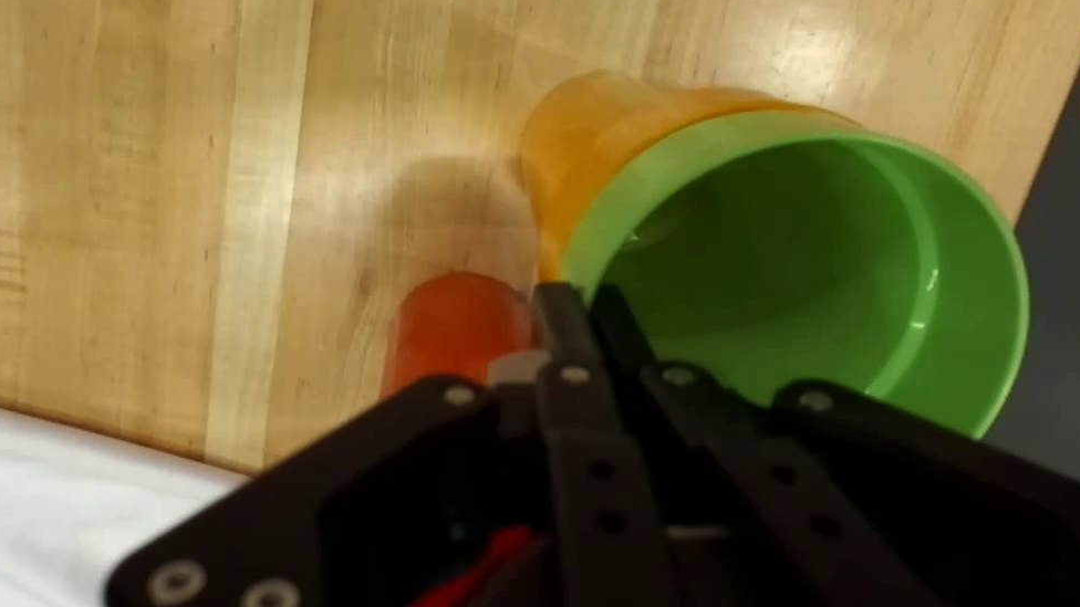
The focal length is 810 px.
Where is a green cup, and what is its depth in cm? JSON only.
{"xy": [805, 249], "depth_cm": 23.5}
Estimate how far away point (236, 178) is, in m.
0.329
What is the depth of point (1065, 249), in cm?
36.3
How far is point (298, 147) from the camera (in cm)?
32.6
